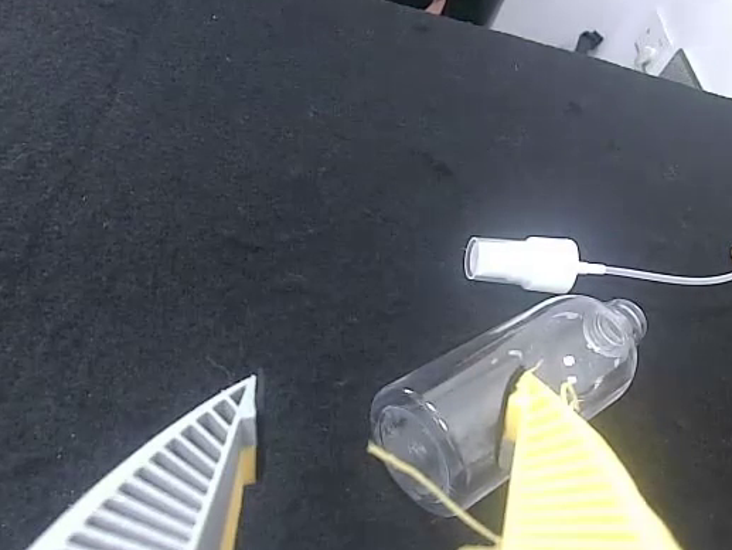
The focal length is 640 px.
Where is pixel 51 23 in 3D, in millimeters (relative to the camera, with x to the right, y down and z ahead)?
(-146, -117, 297)

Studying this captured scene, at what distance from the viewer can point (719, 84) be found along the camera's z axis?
49.00 inches

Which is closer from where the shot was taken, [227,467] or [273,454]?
[227,467]

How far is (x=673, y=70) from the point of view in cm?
138.1

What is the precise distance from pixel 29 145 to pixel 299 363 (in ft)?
0.454

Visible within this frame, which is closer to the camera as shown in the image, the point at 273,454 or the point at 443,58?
the point at 273,454

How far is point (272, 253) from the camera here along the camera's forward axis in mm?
247

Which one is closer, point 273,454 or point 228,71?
point 273,454

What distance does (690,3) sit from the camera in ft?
4.539

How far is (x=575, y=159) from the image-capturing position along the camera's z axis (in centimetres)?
34.0

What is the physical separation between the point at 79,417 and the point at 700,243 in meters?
0.290

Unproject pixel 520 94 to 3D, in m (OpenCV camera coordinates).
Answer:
(0.085, -0.100, 0.365)

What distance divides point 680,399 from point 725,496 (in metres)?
0.039

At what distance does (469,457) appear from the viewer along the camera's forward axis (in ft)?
0.565

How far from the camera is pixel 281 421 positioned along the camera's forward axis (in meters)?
0.205

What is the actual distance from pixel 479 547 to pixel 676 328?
0.471 ft

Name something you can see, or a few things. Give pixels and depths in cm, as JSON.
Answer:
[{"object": "open bottle", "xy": [443, 418], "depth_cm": 17.5}]

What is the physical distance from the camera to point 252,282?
23.5 centimetres
